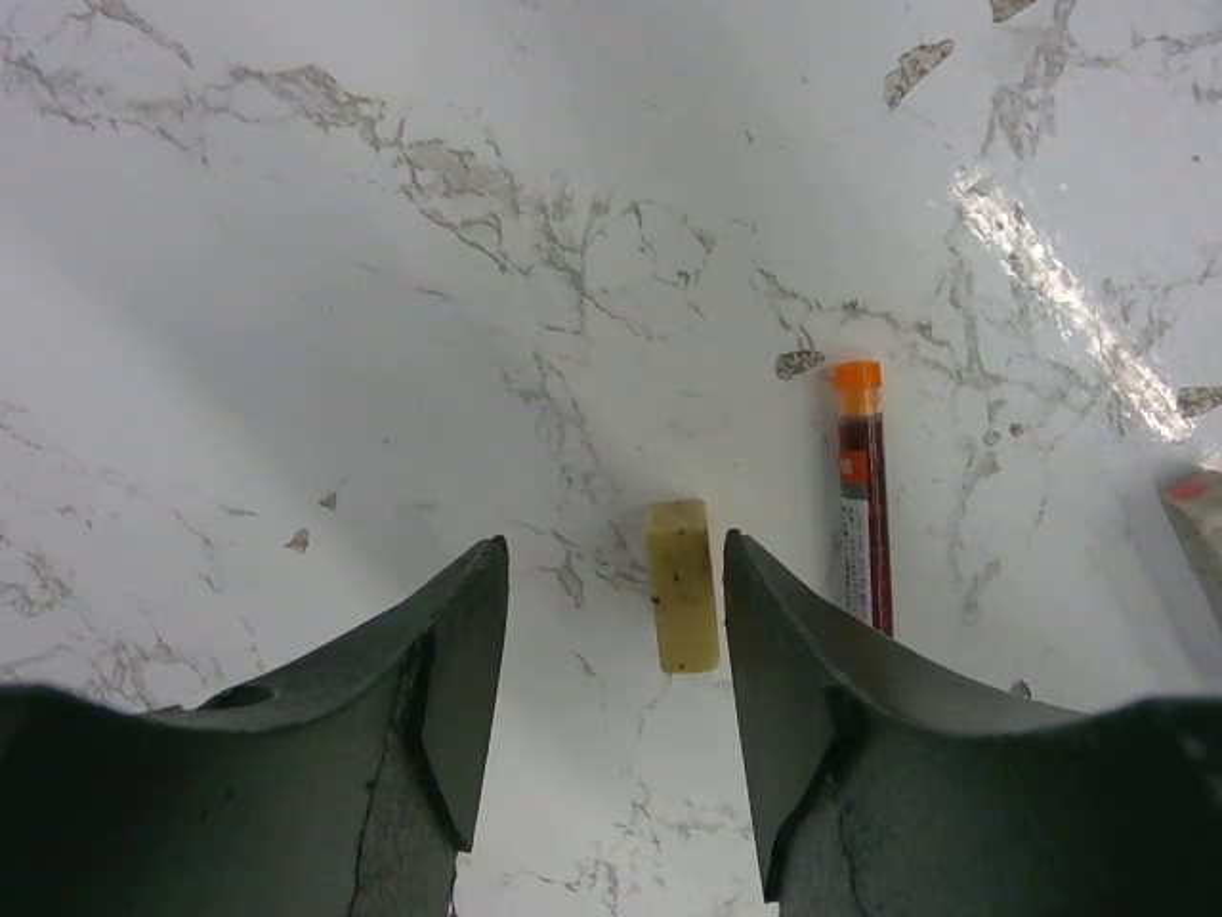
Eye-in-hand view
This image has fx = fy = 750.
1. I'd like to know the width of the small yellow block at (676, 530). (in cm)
roughly 1.3 cm
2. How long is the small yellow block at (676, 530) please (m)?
roughly 0.037 m
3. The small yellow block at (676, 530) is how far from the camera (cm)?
roughly 15.4 cm
